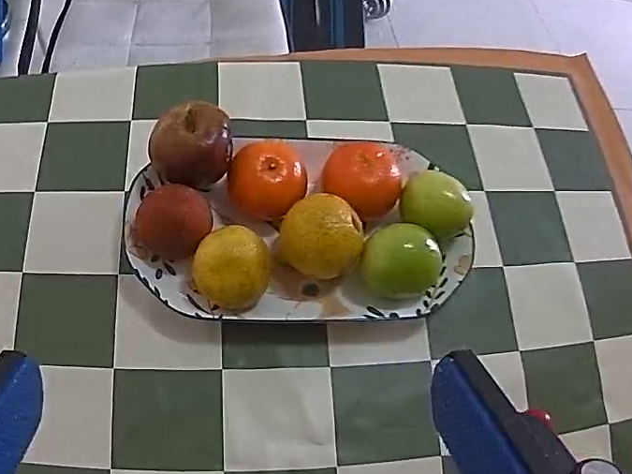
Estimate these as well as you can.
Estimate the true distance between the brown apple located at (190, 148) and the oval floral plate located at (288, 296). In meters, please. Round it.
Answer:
Around 0.13 meters.
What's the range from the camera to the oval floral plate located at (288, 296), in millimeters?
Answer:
That's 431 millimeters.
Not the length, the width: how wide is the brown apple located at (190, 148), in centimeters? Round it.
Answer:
Looks like 6 centimeters.
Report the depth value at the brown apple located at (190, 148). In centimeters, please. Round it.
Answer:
Roughly 42 centimeters from the viewpoint.
